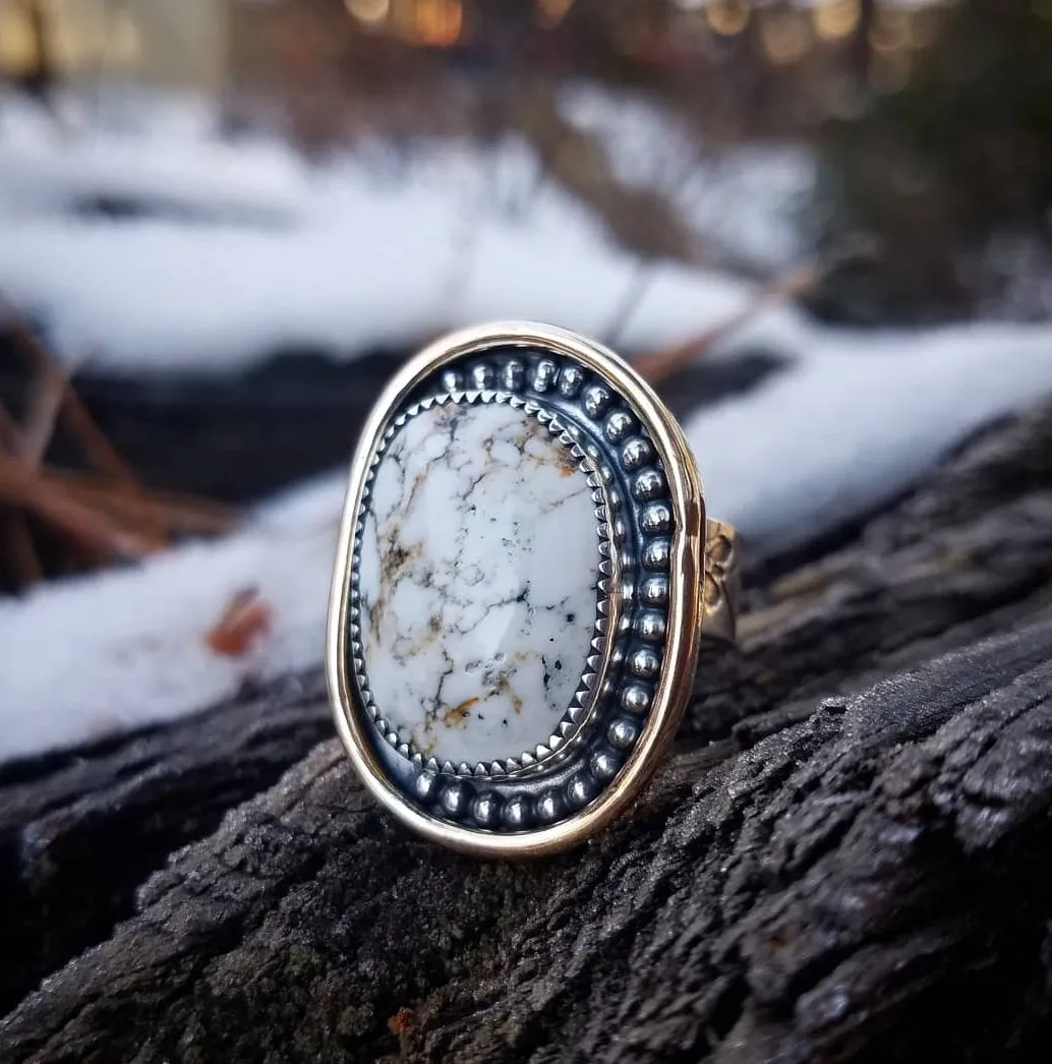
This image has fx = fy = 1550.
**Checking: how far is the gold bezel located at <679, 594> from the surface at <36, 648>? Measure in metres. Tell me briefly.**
Roughly 0.051 meters in a straight line.

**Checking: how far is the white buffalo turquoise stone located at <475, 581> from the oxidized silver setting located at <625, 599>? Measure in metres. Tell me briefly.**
Roughly 0.009 meters in a straight line.

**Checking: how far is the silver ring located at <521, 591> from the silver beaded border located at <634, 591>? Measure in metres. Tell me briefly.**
Roughly 0.007 meters in a straight line.

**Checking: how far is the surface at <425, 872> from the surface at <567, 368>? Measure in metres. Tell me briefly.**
Roughly 0.031 meters in a straight line.

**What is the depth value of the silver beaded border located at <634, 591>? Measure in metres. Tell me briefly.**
I'd say 0.090 meters.

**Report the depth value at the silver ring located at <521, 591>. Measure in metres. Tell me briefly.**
The silver ring located at <521, 591> sits about 0.089 meters away.

